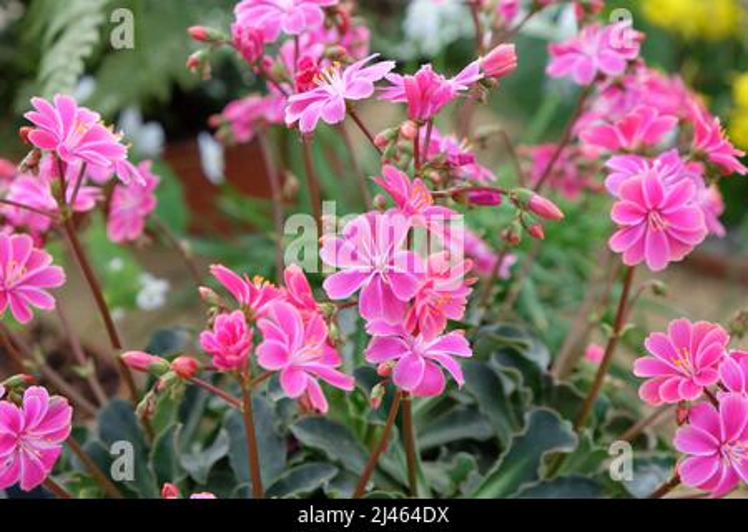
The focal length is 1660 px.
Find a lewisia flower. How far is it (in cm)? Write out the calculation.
Location: (77, 135)
Edges: (32, 103), (137, 175)
Span in the image = √((137 − 32)² + (175 − 103)²) = 127 px
True span ≈ 3.6 cm
Depth = focal length × true span ÷ span in the image = 1660 × 3.6 ÷ 127 = 47.1 cm
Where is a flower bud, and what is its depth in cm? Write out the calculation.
Location: (145, 363)
Edges: (120, 354), (168, 369)
Span in the image = √((168 − 120)² + (369 − 354)²) = 50 px
True span ≈ 1.4 cm
Depth = focal length × true span ÷ span in the image = 1660 × 1.4 ÷ 50 = 46.5 cm
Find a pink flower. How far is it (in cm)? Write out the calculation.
Location: (300, 354)
Edges: (270, 310), (326, 411)
Span in the image = √((326 − 270)² + (411 − 310)²) = 115 px
True span ≈ 3.1 cm
Depth = focal length × true span ÷ span in the image = 1660 × 3.1 ÷ 115 = 44.7 cm
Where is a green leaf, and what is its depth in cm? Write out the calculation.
Location: (527, 454)
Edges: (474, 497), (562, 419)
Span in the image = √((562 − 474)² + (497 − 419)²) = 118 px
True span ≈ 4.1 cm
Depth = focal length × true span ÷ span in the image = 1660 × 4.1 ÷ 118 = 57.7 cm
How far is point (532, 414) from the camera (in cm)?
57.9
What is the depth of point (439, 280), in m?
0.44
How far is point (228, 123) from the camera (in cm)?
65.5
